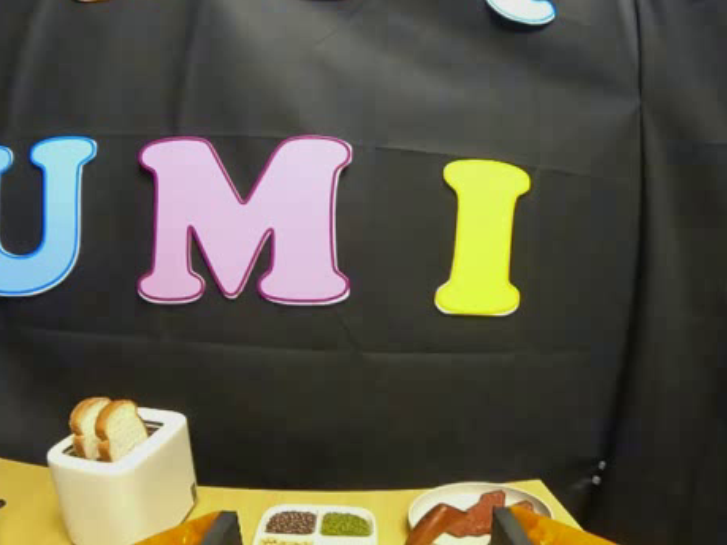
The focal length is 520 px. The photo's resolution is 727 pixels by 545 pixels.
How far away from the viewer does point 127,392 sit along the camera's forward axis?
0.793 meters

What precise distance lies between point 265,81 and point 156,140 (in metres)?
0.218

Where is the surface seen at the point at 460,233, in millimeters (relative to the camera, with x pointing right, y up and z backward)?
(169, 78, -878)

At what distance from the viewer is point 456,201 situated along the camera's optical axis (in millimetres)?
875

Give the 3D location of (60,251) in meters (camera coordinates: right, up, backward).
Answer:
(-0.518, 0.046, -0.764)

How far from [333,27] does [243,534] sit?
93.8 centimetres

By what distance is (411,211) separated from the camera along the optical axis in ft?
2.828

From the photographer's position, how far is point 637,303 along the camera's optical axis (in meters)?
0.960

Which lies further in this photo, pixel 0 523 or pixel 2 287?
pixel 2 287

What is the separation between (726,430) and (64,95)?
54.06 inches

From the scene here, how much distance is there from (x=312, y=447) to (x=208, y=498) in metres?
0.224

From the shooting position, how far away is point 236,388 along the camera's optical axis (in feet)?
2.702

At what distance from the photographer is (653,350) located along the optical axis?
902mm

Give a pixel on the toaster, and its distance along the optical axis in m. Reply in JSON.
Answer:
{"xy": [122, 485], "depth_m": 0.485}

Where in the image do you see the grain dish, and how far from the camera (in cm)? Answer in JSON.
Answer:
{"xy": [315, 536], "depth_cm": 58.0}

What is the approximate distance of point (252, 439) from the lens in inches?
32.61

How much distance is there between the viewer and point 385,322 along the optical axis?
861 mm

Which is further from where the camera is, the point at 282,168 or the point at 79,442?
the point at 282,168

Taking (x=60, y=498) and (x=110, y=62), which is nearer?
(x=60, y=498)
